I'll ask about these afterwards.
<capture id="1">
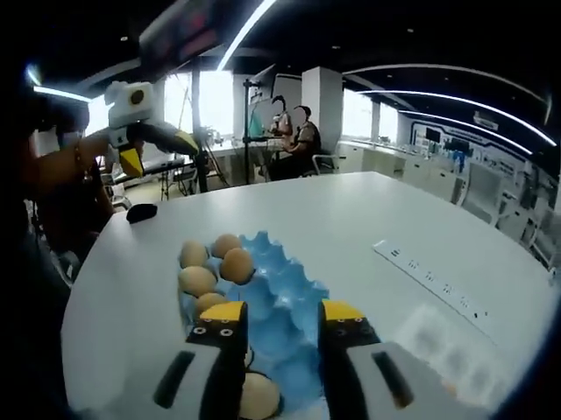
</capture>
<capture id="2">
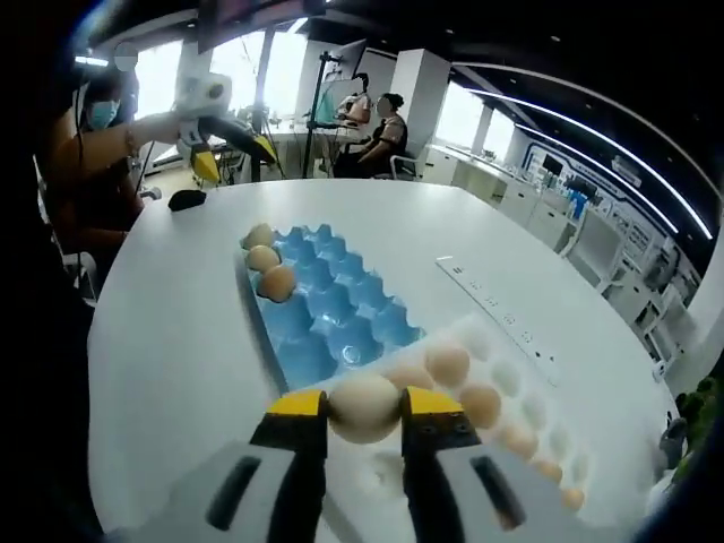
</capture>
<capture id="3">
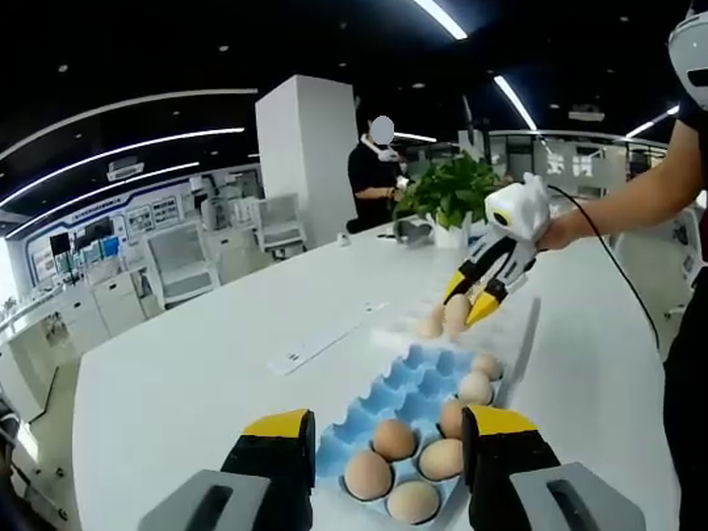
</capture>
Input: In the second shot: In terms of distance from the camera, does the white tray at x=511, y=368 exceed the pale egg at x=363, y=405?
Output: Yep.
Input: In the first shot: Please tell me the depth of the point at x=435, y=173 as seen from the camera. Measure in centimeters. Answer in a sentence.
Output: The range from the camera to the point at x=435, y=173 is 165.6 centimetres.
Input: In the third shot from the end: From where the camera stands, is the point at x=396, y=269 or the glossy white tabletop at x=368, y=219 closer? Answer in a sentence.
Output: Checking the point at x=396, y=269 against the glossy white tabletop at x=368, y=219, the one with less depth is the point at x=396, y=269.
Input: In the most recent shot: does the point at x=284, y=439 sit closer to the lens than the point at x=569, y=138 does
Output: Yep.
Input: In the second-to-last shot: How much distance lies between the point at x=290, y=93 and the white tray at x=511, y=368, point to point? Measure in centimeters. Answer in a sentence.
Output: In the real scene, the point at x=290, y=93 and the white tray at x=511, y=368 are separated by 457.5 centimetres, point to point.
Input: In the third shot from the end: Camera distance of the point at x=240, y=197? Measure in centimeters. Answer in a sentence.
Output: Relative to the camera, the point at x=240, y=197 sits at a depth of 51.7 centimetres.
